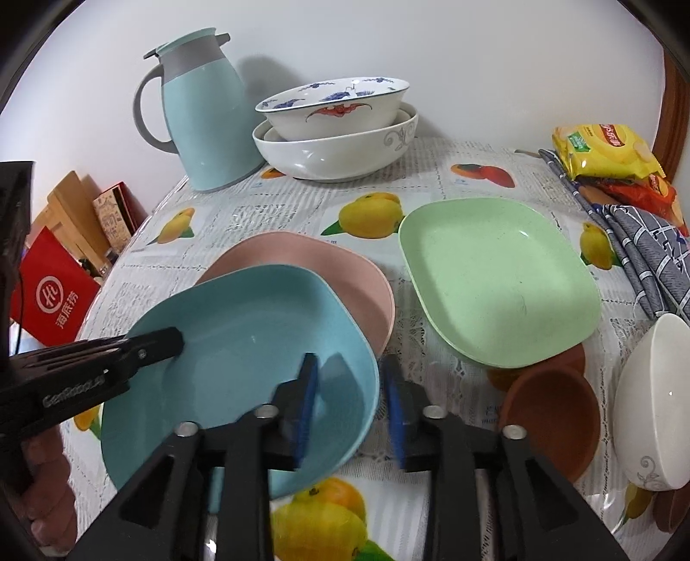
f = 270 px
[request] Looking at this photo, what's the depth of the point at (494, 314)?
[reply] Looks like 0.165 m.
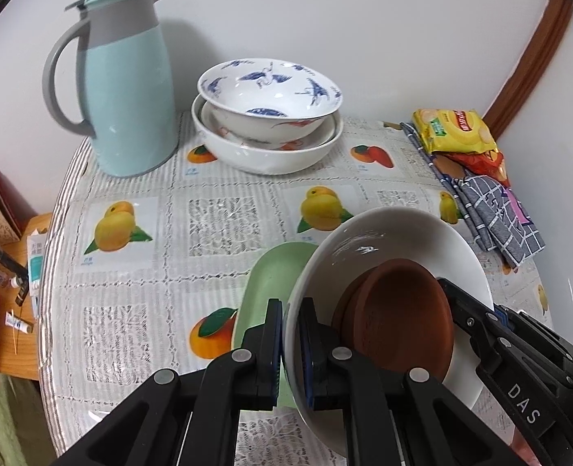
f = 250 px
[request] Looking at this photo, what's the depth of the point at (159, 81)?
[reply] Looks like 0.219 m.
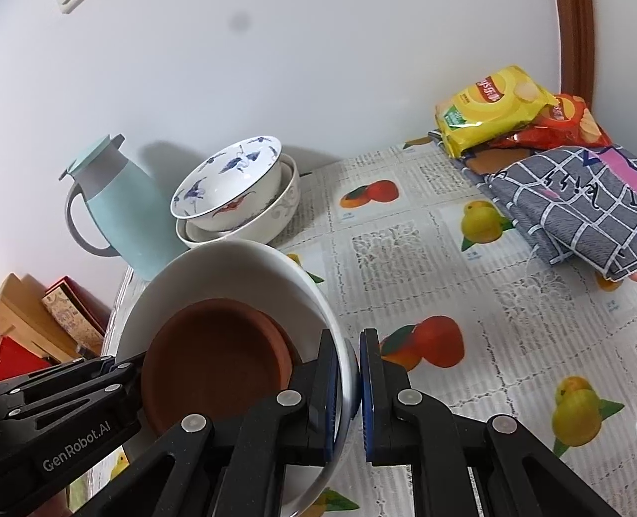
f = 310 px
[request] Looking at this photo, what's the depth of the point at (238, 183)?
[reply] Looks like 0.482 m.
